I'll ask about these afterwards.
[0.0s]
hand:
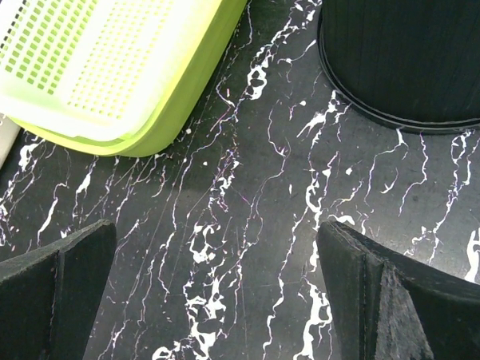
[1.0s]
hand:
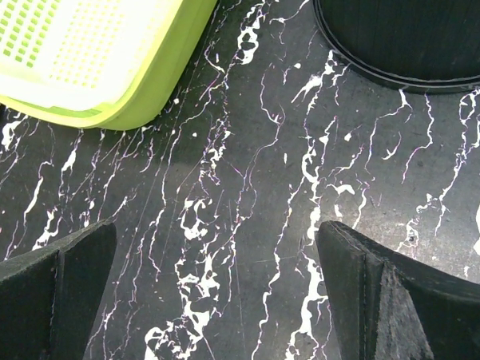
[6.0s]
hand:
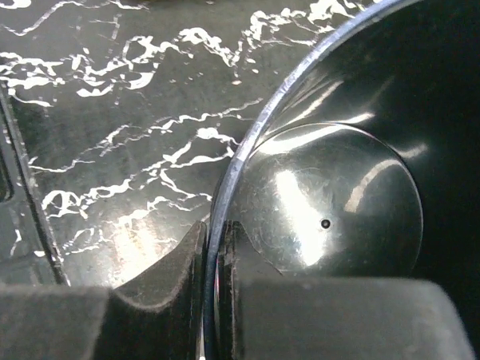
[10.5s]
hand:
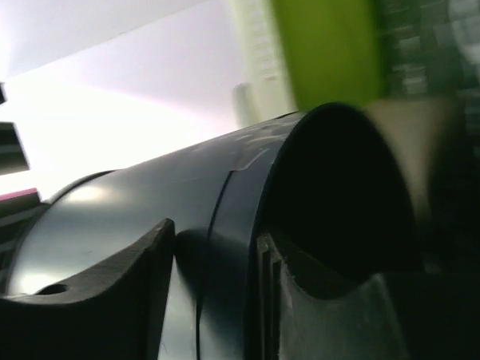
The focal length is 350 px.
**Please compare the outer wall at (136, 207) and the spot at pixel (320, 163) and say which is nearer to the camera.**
The outer wall at (136, 207).

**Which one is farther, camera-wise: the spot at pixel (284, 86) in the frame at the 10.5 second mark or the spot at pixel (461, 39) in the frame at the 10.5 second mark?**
The spot at pixel (284, 86) in the frame at the 10.5 second mark.

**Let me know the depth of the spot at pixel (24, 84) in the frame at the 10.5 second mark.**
99 centimeters.

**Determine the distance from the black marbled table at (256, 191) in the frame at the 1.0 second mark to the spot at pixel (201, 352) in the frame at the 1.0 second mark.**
16 centimeters.

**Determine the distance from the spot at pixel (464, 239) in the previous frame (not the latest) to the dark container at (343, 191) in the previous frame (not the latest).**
7 centimeters.

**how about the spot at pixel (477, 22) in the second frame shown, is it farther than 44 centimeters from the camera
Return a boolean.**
False

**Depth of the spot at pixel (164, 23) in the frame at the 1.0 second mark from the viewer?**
31 centimeters.

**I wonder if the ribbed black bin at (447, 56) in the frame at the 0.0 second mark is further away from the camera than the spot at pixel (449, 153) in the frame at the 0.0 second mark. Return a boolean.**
False

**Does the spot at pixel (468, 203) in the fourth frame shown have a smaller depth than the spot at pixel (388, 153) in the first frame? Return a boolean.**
True

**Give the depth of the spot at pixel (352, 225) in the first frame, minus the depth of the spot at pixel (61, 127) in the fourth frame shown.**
-66 centimeters.

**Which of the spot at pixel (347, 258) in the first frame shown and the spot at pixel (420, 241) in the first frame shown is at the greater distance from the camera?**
The spot at pixel (420, 241) in the first frame shown.

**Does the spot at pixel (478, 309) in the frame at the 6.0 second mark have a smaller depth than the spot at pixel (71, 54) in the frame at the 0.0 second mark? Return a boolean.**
True

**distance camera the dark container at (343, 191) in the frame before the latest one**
21 centimeters.

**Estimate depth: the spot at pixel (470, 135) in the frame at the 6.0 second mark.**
19 centimeters.

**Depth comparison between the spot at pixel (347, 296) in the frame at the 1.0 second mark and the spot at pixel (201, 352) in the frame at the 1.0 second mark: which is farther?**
The spot at pixel (201, 352) in the frame at the 1.0 second mark.

